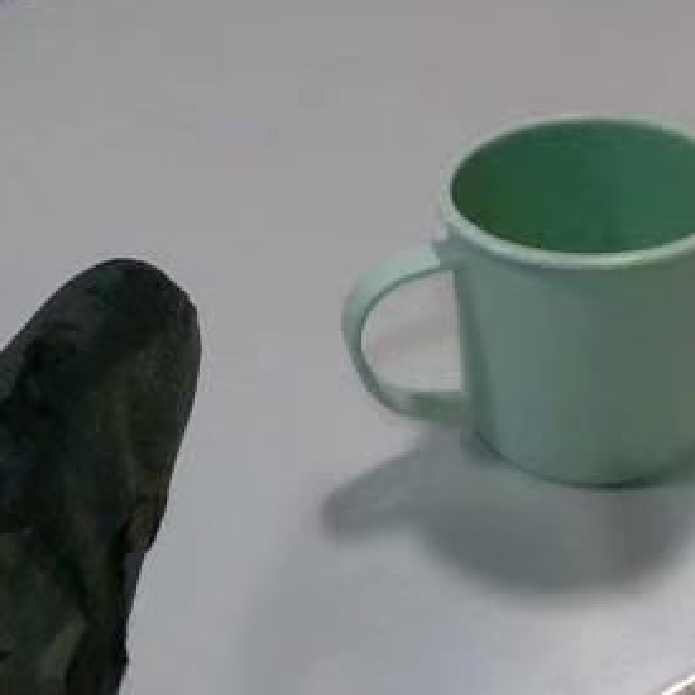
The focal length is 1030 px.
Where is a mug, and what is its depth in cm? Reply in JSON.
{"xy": [638, 307], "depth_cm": 26.0}
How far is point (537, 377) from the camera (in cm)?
27.0
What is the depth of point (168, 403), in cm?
8.8
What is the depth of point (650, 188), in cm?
30.6
